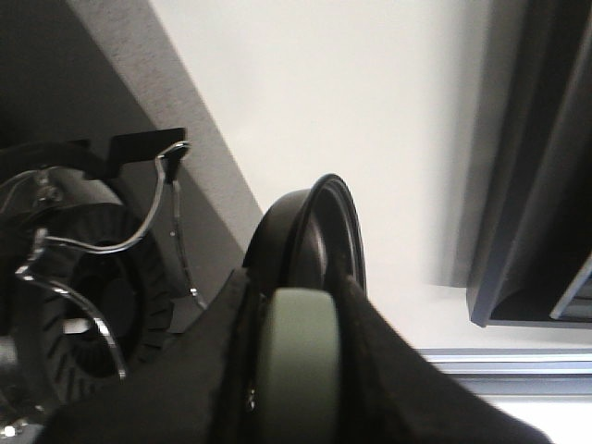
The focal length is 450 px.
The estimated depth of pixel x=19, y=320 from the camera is 7.5 inches.
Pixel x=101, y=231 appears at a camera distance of 9.5 inches.
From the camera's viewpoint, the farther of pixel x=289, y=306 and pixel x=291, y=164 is pixel x=291, y=164.
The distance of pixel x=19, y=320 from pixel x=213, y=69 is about 12.7 inches.
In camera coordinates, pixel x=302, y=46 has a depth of 16.8 inches.
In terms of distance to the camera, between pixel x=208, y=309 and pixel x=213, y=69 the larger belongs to pixel x=213, y=69.
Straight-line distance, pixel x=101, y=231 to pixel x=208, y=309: 6.8 inches.
